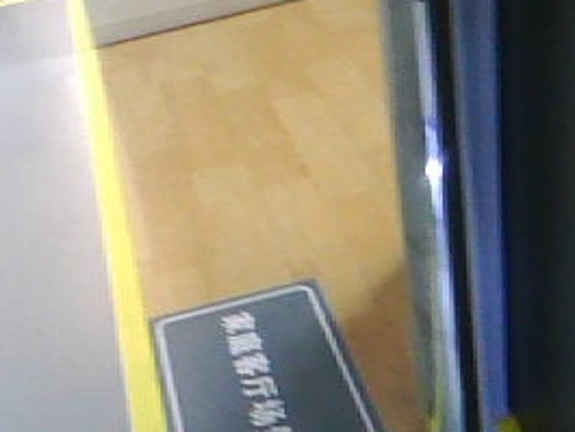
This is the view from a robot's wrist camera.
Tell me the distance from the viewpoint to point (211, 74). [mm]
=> 2674 mm
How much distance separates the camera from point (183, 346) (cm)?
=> 174.2 cm
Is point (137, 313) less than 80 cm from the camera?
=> No
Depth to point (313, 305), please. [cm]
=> 178.7 cm
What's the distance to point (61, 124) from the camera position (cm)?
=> 254.3 cm
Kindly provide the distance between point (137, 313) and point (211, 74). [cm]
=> 98.7 cm
